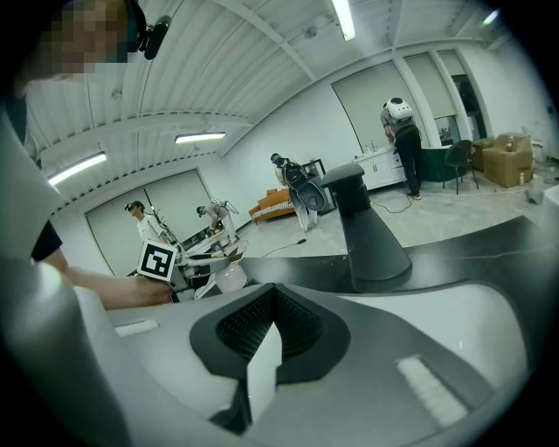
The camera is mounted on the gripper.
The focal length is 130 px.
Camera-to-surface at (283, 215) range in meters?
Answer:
3.72
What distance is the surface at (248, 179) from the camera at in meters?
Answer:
4.18
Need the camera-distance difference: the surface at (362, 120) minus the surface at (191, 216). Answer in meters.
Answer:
-1.53
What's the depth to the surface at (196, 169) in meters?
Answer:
3.71
